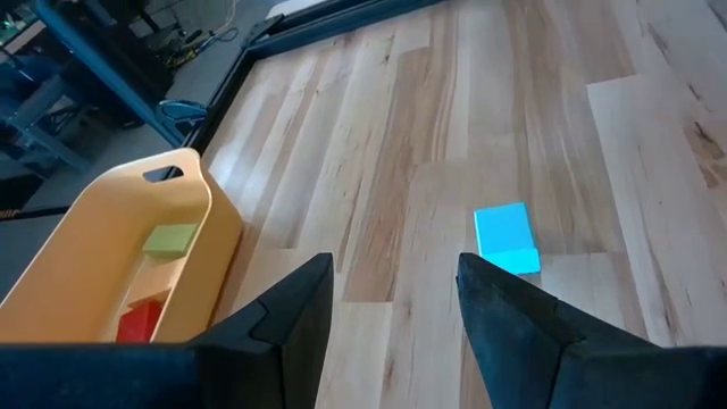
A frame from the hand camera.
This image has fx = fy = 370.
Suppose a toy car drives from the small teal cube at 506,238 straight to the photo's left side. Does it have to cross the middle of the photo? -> yes
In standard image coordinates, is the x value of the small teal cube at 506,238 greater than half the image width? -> yes
